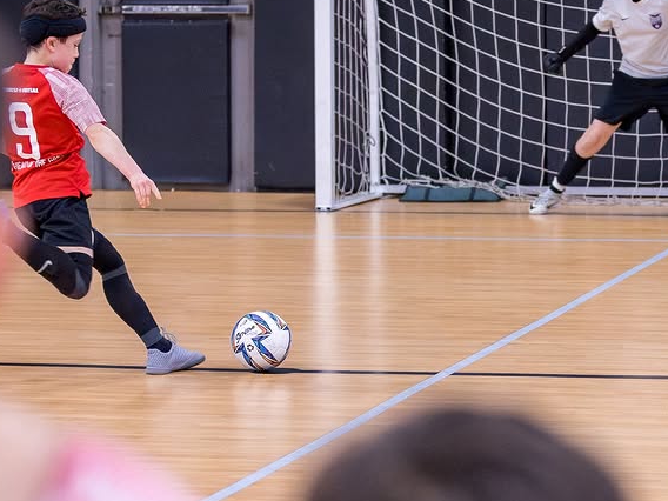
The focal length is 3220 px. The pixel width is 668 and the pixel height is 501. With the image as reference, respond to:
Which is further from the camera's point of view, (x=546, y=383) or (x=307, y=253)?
(x=307, y=253)

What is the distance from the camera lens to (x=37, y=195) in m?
9.74

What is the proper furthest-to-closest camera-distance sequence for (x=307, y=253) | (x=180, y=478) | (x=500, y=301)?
(x=307, y=253) → (x=500, y=301) → (x=180, y=478)

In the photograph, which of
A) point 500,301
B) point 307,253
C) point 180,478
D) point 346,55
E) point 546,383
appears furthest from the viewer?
point 346,55

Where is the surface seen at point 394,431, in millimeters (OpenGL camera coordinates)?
(28, -83, -1479)

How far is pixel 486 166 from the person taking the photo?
2240cm

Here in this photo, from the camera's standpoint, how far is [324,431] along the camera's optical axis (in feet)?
24.3

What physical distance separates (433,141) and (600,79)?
126cm

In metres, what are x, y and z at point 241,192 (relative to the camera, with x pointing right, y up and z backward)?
(-0.67, 0.42, -23.39)

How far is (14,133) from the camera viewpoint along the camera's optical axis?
978cm

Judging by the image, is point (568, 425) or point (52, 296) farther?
point (52, 296)

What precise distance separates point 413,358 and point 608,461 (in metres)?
7.75

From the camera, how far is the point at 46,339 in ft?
34.1

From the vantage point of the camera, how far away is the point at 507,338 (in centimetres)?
1010

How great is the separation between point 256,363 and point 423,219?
31.7 feet

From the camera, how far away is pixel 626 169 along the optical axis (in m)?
22.1

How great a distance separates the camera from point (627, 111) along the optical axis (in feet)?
61.6

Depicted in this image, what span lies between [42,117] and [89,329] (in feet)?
4.39

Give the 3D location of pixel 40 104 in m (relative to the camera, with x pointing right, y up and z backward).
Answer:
(-0.89, 0.44, -9.80)

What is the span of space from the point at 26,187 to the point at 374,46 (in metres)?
11.3

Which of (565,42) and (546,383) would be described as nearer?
(546,383)

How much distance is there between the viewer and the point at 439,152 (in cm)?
2237

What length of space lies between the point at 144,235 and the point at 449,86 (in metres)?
5.69
